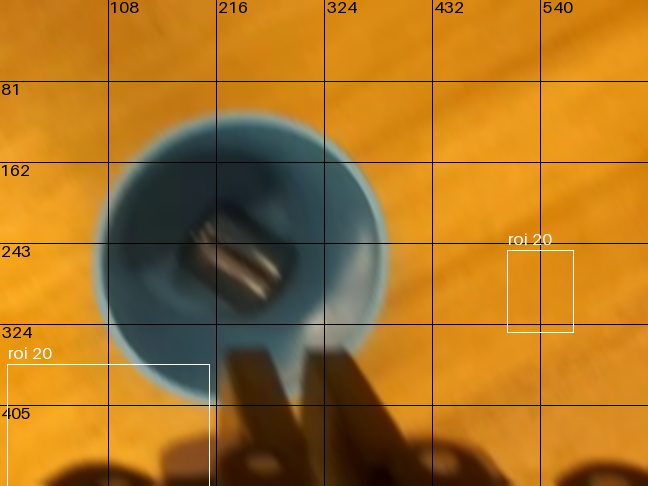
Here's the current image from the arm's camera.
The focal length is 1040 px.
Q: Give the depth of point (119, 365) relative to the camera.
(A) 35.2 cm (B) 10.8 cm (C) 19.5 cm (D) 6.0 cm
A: (A) 35.2 cm
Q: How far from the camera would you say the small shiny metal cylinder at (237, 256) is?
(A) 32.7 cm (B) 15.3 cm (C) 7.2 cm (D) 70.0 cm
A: (A) 32.7 cm
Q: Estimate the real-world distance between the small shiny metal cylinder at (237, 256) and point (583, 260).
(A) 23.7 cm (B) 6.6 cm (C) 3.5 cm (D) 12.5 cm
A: (D) 12.5 cm
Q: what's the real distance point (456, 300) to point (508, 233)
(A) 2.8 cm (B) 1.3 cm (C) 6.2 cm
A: (A) 2.8 cm
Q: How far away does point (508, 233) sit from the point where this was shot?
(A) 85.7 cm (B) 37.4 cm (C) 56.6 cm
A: (B) 37.4 cm
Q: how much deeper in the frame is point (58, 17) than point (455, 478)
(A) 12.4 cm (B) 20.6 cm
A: (B) 20.6 cm
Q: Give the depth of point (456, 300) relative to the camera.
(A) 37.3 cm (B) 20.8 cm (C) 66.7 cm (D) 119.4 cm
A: (A) 37.3 cm
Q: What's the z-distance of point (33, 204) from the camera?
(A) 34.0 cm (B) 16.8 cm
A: (A) 34.0 cm
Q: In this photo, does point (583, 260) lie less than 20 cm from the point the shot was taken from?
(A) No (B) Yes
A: (A) No
